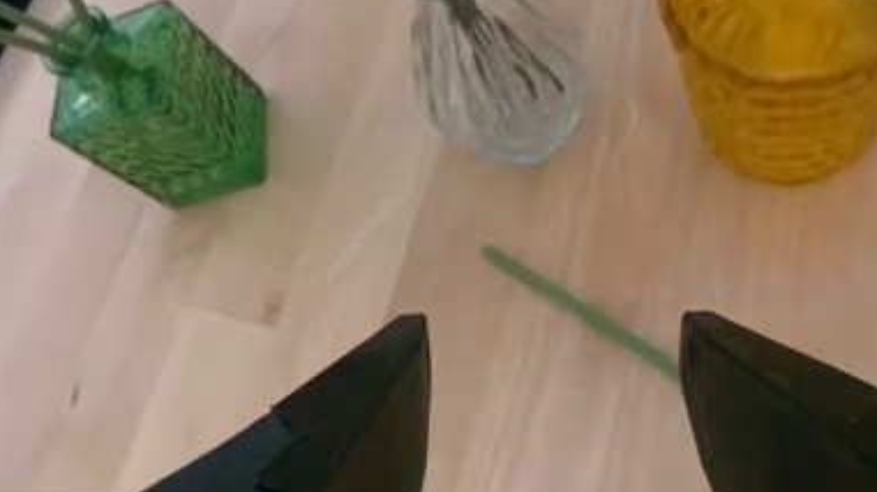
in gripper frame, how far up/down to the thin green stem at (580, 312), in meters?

0.061 m down

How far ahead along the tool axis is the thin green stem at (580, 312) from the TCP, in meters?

~0.138 m

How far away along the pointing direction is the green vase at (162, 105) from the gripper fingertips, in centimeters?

~18.3 cm

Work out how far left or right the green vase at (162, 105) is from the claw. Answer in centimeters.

13.1 cm to the left

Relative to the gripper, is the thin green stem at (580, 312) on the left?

no

